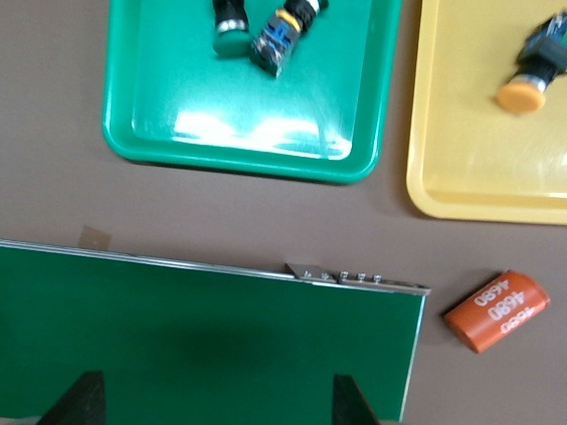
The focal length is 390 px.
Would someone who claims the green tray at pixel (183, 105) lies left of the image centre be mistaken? no
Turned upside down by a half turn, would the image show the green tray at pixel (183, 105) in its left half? no
